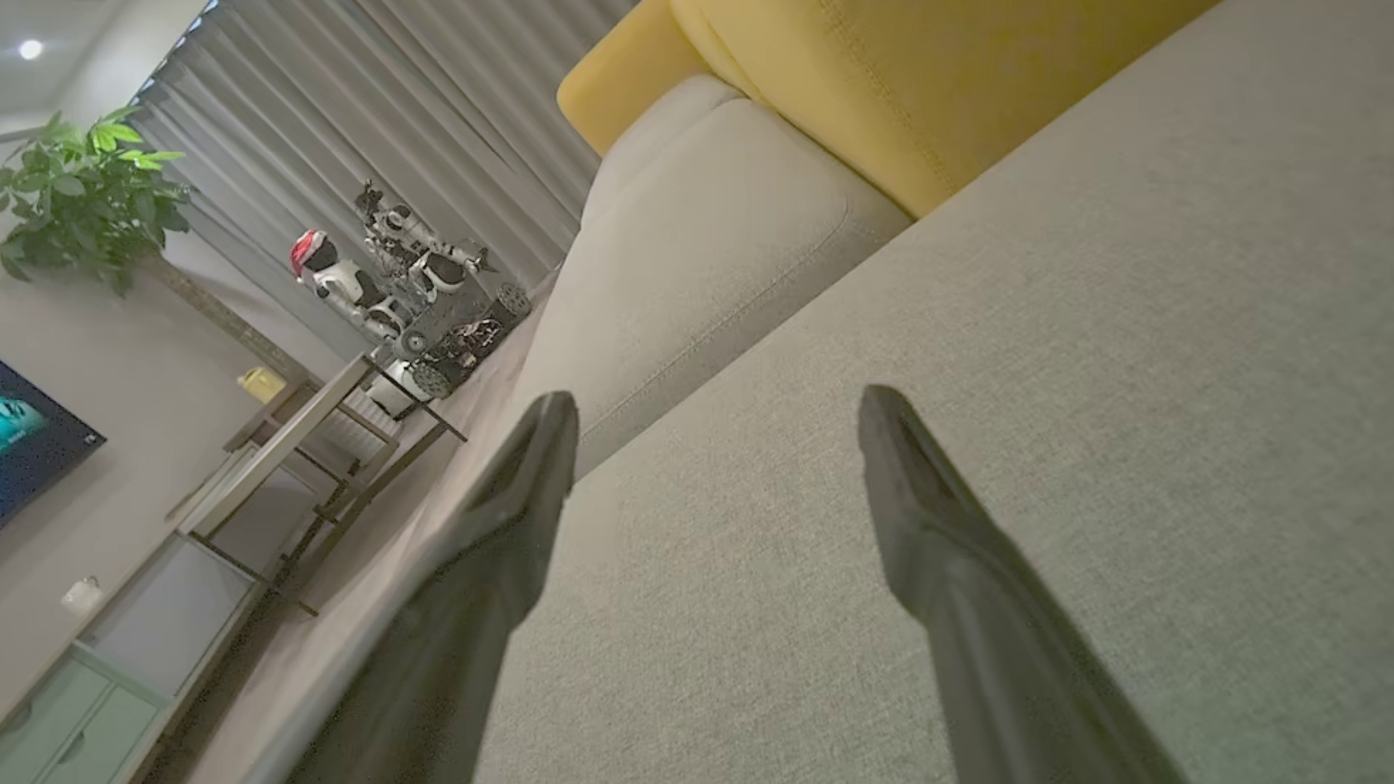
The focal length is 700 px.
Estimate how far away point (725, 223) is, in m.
0.807
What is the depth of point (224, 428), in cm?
312.6
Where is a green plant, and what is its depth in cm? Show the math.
Position in the image: (87, 190)
Endpoints: (81, 129), (94, 276)
Span in the image = √((94 − 81)² + (276 − 129)²) = 148 px
Physical span ≈ 63.5 cm
Depth = focal length × physical span ÷ span in the image = 700 × 63.5 ÷ 148 = 300.3 cm
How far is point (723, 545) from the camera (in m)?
0.315
